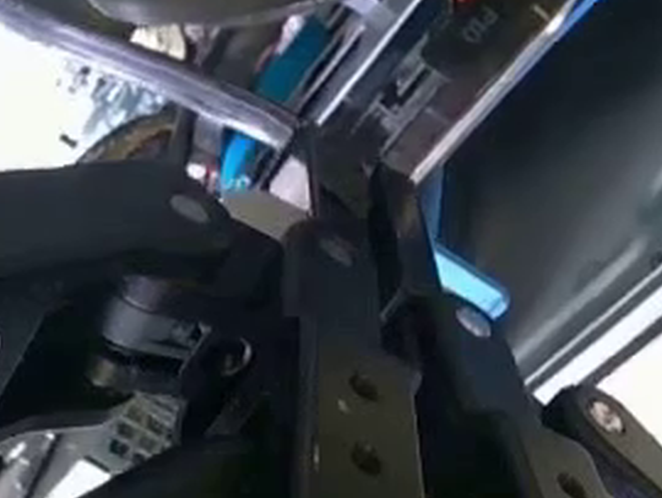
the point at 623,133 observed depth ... 0.239m.
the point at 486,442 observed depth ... 0.099m.
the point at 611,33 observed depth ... 0.274m.
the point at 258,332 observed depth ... 0.105m.
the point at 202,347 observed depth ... 0.108m.
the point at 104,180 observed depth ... 0.105m.
